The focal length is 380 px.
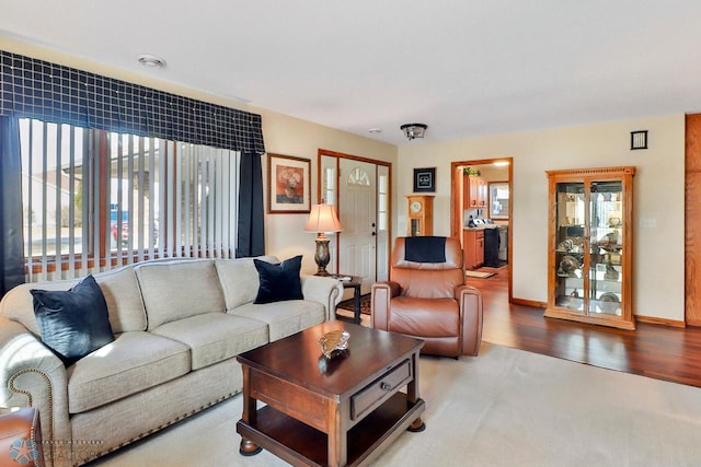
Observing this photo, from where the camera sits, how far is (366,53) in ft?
8.22

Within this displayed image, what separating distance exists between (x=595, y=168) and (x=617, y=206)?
1.53 feet

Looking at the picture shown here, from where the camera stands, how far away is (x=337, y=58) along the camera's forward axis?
2.60 m

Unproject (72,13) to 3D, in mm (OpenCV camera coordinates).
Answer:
(-1494, -1185, 2041)

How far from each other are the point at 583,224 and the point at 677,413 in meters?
2.48

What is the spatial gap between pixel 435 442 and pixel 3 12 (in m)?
3.23

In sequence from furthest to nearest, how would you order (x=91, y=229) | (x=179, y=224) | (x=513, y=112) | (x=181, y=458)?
(x=513, y=112) > (x=179, y=224) > (x=91, y=229) > (x=181, y=458)

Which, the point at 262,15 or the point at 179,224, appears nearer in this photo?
the point at 262,15

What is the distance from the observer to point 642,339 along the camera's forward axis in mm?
3594

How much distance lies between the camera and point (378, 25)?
2.15 meters

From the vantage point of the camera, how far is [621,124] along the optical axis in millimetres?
4254

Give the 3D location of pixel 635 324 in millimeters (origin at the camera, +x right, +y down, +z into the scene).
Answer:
(3092, 985, 4109)

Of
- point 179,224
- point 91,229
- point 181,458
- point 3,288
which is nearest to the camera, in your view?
point 181,458

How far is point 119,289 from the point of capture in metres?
2.43

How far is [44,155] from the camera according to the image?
2.48m

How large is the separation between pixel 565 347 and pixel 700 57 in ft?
7.86

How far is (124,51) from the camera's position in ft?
8.22

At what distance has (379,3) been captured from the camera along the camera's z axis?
1924 millimetres

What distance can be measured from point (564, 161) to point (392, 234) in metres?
2.51

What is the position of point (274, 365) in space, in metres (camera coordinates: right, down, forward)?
(-0.36, 0.63, 1.80)

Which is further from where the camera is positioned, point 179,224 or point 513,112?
point 513,112

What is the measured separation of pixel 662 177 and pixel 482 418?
360 cm
